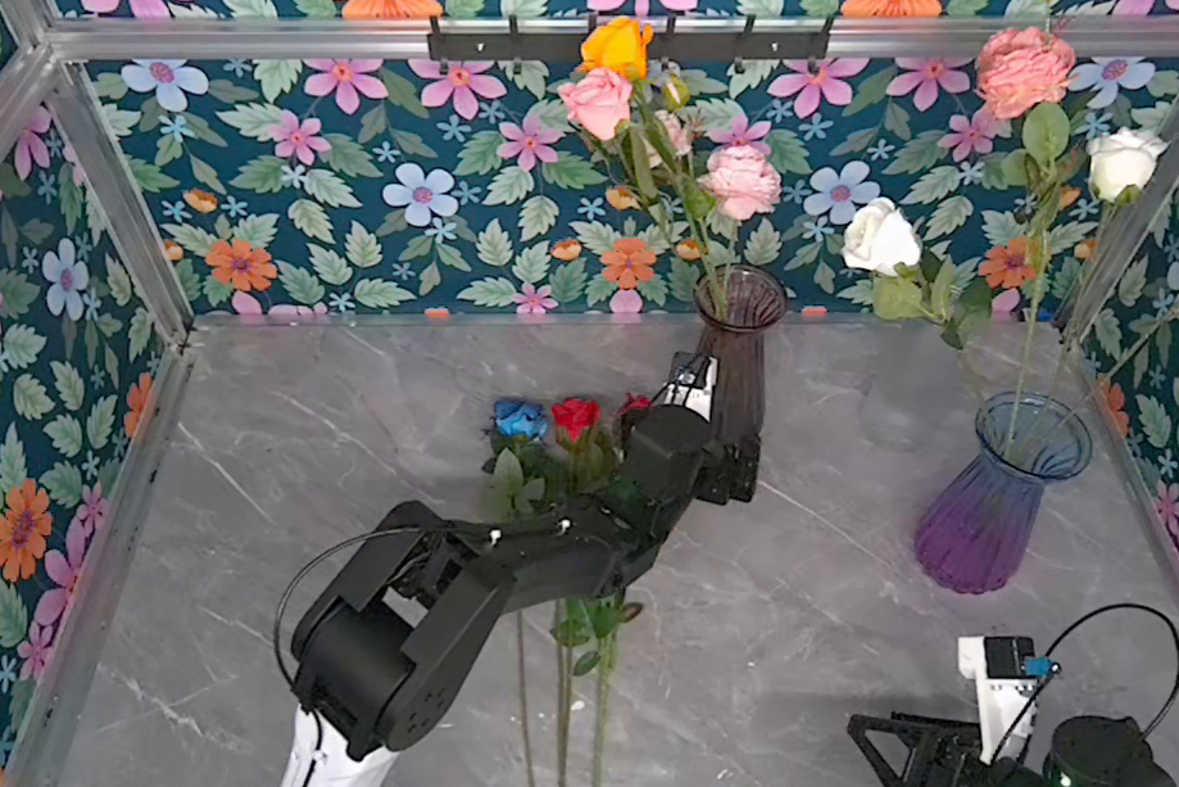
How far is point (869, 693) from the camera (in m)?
0.913
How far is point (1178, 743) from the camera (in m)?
0.879
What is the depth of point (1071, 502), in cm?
105.8
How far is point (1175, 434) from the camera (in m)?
1.068
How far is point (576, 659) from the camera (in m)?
0.930
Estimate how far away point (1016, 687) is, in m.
0.685
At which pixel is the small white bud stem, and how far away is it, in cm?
(1123, 161), 74.7 cm
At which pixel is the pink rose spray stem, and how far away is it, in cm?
(602, 105), 80.4 cm
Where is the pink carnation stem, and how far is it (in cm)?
(1029, 78), 75.8 cm
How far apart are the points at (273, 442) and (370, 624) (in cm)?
58.7
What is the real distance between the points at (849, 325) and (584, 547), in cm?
65.9
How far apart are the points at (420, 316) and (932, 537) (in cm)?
69.4
